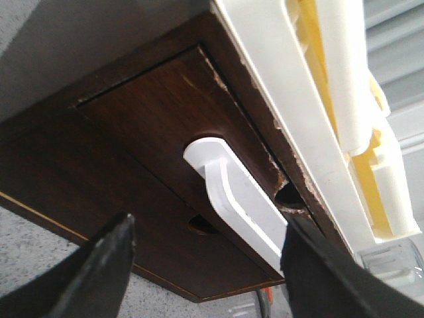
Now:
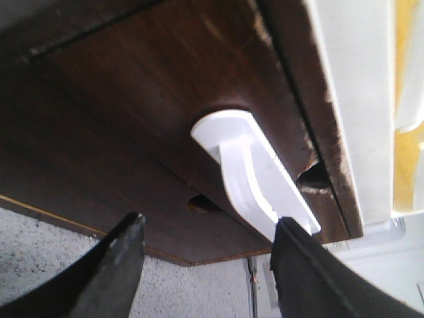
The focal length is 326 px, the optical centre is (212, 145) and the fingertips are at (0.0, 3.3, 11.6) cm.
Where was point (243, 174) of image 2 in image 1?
[220, 183]
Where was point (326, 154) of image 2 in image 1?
[290, 173]
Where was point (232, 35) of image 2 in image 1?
[201, 85]
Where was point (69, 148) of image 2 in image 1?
[97, 172]
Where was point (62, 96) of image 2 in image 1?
[95, 131]
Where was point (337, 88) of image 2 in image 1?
[285, 120]
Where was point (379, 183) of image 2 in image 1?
[350, 205]
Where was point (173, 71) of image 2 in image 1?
[167, 110]
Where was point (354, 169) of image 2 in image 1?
[322, 190]
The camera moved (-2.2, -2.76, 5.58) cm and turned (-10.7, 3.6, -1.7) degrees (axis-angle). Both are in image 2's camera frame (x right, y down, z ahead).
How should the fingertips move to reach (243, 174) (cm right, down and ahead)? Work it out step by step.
Match in image 1: (220, 183)
Lens distortion: small
Corrected for the turn = (220, 183) rotated by (10.7, -3.6, 1.7) degrees = (199, 122)
Parallax in y = 122 − 174 = -52 px
Pixels from centre = 122 − 145 = -23 px
Depth = (focal length × move down − pixels from centre × move ahead) ÷ parallax = (326 × (-2.76) − (-23) × 5.58) ÷ (-52) = (-899.76 − (-128.34)) ÷ (-52) = -771.42 ÷ (-52) = 14.8 cm
Right of the camera = (x − centre x) × depth ÷ focal length = (243 − 212) × 14.8 ÷ 326 = 1.4 cm
Down from the camera = (y − centre y) × depth ÷ focal length = (174 − 145) × 14.8 ÷ 326 = 1.3 cm
From the fingertips = (right, down, depth) − fingertips = (1.4, 1.3, 14.8) − (0.0, 3.3, 11.6) = (1.4, -2.0, 3.2) cm
Is that point where the fingertips would close? no
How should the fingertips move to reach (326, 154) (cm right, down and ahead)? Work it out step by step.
Match in image 1: (290, 173)
Lens distortion: small
Corrected for the turn = (290, 173) rotated by (10.7, -3.6, 1.7) degrees = (269, 114)
Parallax in x = 269 − 326 = -57 px
Pixels from centre = 269 − 212 = 57 px
Depth = (focal length × move right − pixels from centre × move ahead) ÷ parallax = (326 × (-2.2) − 57 × 5.58) ÷ (-57) = (-717.2 − 318.06) ÷ (-57) = -1035.26 ÷ (-57) = 18.2 cm
Right of the camera = (x − centre x) × depth ÷ focal length = (326 − 212) × 18.2 ÷ 326 = 6.4 cm
Down from the camera = (y − centre y) × depth ÷ focal length = (154 − 145) × 18.2 ÷ 326 = 0.5 cm
From the fingertips = (right, down, depth) − fingertips = (6.4, 0.5, 18.2) − (0.0, 3.3, 11.6) = (6.4, -2.8, 6.6) cm
Is that point where the fingertips would close? no
